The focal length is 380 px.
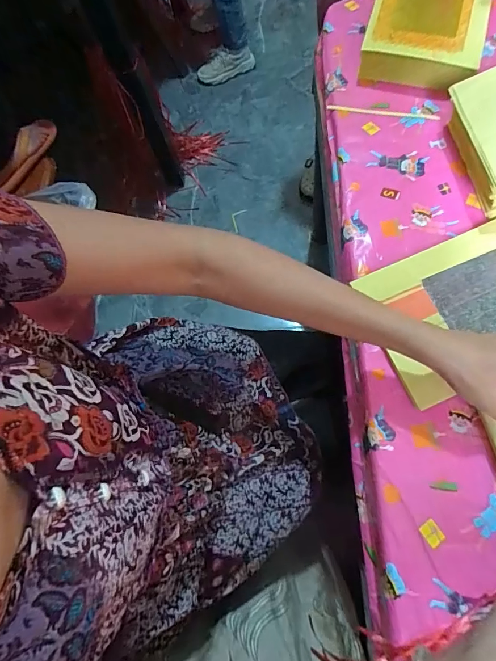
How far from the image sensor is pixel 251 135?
1.440m

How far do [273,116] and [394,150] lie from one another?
3.712ft

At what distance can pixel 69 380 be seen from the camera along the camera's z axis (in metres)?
0.266

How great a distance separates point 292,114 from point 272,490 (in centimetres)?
137.3

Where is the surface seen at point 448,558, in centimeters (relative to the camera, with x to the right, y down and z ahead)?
(19.4, 21.5, 39.6)

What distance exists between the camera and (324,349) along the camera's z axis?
0.698 m

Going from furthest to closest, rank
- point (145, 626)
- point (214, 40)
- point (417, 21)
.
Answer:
point (214, 40) > point (417, 21) > point (145, 626)

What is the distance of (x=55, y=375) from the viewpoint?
0.839 feet

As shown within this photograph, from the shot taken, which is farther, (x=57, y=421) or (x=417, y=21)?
(x=417, y=21)

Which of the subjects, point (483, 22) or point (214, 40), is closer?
point (483, 22)

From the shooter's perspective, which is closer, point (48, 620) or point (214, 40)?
point (48, 620)

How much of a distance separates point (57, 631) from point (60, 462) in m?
0.084

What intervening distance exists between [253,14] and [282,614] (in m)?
2.070

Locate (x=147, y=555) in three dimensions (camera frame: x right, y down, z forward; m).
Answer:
(-0.079, 0.173, 0.323)

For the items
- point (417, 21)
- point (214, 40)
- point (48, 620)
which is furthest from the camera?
point (214, 40)

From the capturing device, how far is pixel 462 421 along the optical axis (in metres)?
0.425

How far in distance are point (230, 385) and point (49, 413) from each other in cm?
35.8

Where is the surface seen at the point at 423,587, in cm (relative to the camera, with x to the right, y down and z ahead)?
(16.7, 24.1, 39.4)

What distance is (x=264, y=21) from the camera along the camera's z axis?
1557mm

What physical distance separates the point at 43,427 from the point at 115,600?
128 mm

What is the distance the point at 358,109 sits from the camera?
529mm

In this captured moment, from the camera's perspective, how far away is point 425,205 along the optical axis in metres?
0.483

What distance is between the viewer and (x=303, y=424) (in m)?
0.625
